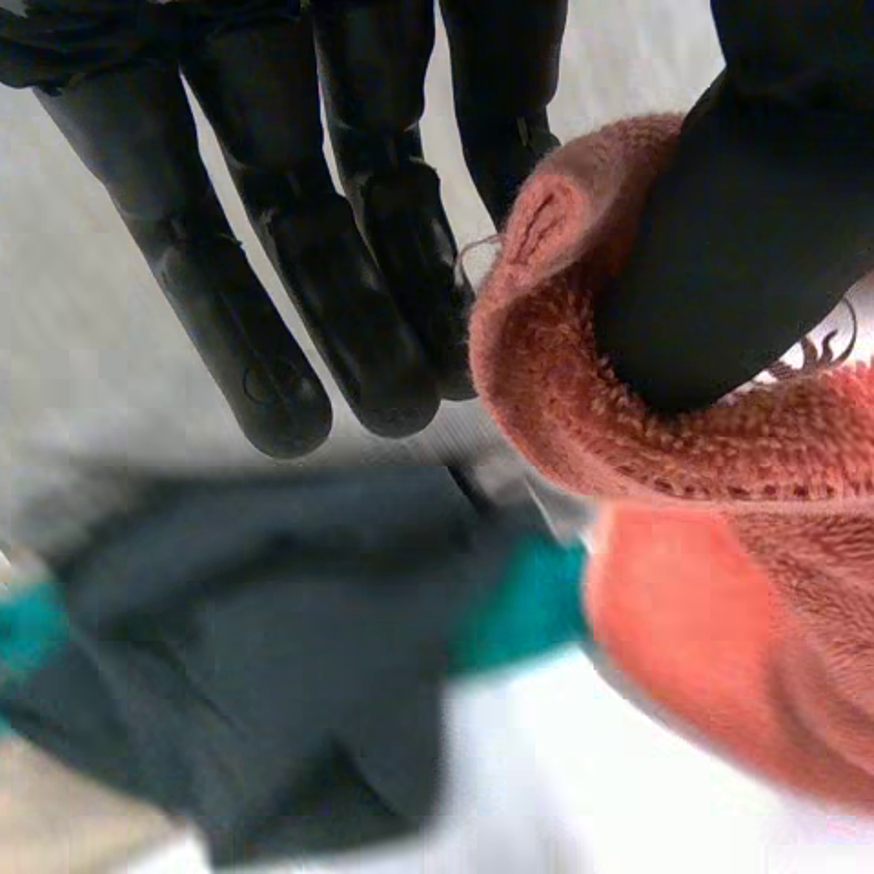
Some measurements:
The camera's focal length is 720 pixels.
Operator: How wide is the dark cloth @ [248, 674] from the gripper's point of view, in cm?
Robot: 15.6 centimetres
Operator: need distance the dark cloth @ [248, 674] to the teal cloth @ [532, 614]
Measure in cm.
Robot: 13.4 centimetres
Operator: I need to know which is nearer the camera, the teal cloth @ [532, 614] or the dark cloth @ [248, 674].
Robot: The dark cloth
